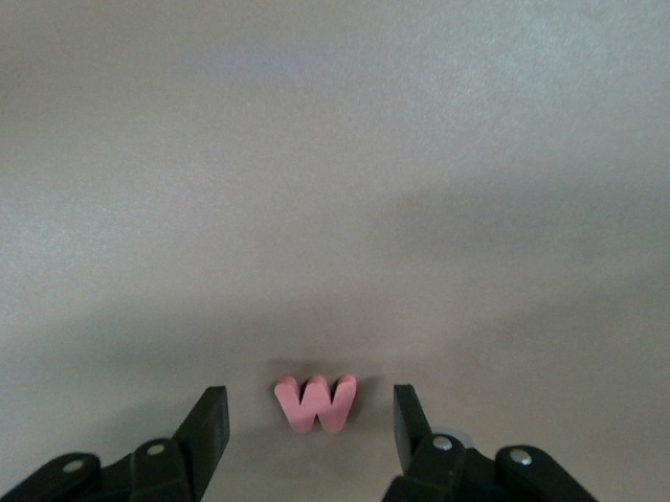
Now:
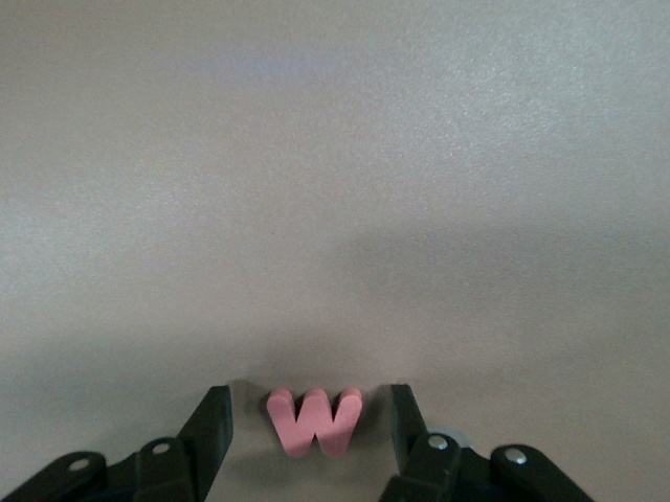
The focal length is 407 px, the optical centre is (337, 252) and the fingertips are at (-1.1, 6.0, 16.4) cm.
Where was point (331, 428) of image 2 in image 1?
[330, 409]
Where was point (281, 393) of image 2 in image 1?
[285, 379]
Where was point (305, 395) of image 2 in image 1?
[308, 382]
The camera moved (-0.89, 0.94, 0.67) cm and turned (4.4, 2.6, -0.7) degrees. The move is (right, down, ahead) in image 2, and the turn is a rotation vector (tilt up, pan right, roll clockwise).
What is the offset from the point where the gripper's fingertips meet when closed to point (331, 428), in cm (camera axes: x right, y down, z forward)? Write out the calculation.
Same point in image 1: (330, 409)
Lens distortion: small
With the camera's turn undone = (330, 409) rotated by (-4.4, -2.6, 0.7) degrees = (309, 446)
Parallax in x = 309 - 331 = -22 px
Pixels from centre = 309 - 337 = -28 px
Depth = (focal length * move right - pixels from centre * move ahead) / parallax = (407 * (-0.89) - (-28) * 0.67) / (-22) = (-362.23 - (-18.76)) / (-22) = -343.47 / (-22) = 15.6 cm
Right of the camera = (x - centre x) * depth / focal length = (331 - 337) * 15.6 / 407 = -0.2 cm
Down from the camera = (y - centre y) * depth / focal length = (428 - 252) * 15.6 / 407 = 6.7 cm
From the fingertips = (right, down, depth) - fingertips = (-0.2, 6.7, 15.6) - (-1.1, 6.0, 16.4) = (0.9, 0.7, -0.8) cm
If I closed now, would that point be between the fingertips? yes
